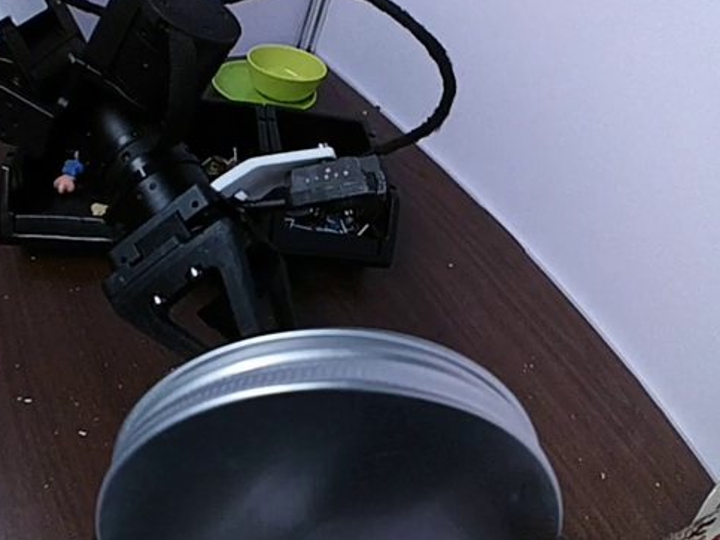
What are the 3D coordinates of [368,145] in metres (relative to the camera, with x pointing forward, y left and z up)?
(0.535, -0.010, 0.134)

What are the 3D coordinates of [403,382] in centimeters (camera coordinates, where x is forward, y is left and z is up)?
(6.8, -0.6, -1.5)

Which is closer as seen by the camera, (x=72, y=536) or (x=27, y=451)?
(x=72, y=536)

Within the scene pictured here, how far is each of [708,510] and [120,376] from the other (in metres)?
0.536

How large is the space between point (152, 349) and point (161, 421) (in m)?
0.337

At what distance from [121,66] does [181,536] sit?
0.798ft

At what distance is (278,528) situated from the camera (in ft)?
0.233

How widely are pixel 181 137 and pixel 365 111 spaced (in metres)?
0.531

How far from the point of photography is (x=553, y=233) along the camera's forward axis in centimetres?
62.6

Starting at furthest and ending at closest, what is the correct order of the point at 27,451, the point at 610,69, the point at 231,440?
the point at 610,69 → the point at 27,451 → the point at 231,440

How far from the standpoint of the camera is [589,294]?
1.981 ft

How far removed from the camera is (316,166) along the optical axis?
27.5 centimetres

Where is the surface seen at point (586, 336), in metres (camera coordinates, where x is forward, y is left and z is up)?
(0.569, -0.275, -0.077)

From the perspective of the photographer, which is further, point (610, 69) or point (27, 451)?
point (610, 69)

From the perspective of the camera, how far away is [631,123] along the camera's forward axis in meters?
0.510

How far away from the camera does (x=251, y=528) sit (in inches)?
2.79

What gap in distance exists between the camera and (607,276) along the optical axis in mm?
581

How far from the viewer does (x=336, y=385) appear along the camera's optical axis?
6.5cm

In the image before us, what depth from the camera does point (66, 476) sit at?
0.923 feet

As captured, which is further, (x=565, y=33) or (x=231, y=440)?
(x=565, y=33)

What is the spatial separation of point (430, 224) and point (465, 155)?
160 mm

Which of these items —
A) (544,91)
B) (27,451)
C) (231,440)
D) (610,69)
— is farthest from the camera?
(544,91)
